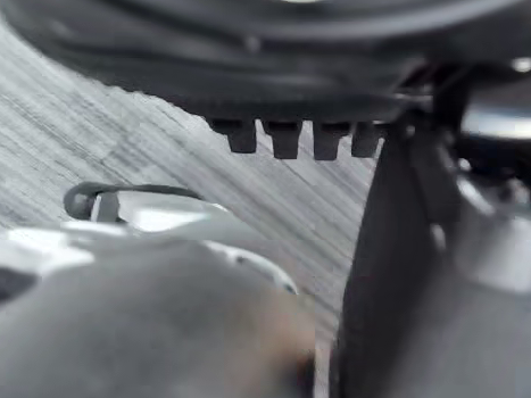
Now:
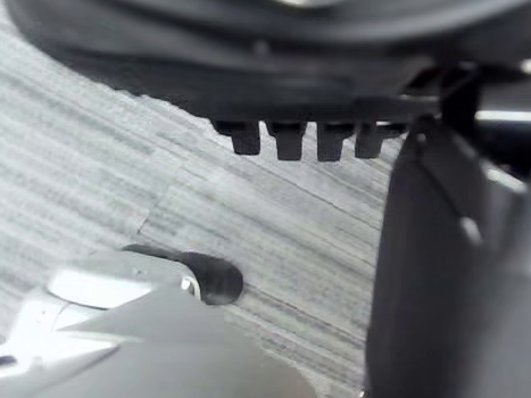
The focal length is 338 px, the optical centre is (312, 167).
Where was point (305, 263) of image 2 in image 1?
[259, 223]
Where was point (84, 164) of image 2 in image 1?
[55, 80]
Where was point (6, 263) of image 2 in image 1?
out of view
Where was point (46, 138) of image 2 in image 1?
[17, 42]
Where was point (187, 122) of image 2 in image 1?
hidden
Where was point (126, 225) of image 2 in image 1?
[89, 152]
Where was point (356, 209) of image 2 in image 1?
[318, 184]
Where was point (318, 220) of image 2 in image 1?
[281, 186]
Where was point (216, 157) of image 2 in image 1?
hidden
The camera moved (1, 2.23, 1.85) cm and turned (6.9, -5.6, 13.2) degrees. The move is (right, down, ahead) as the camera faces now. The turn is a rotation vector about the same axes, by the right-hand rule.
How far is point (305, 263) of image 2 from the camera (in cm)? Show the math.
In image 1: (259, 223)
Lens distortion: small
Corrected for the turn = (259, 223) rotated by (-6.9, 5.6, -13.2) degrees = (310, 272)
Parallax in y = 272 - 263 = 9 px, too small to triangulate
Depth ≈ 61.1 cm
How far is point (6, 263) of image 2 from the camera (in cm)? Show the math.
In image 1: out of view, so can't triangulate
Depth ≈ 48.5 cm
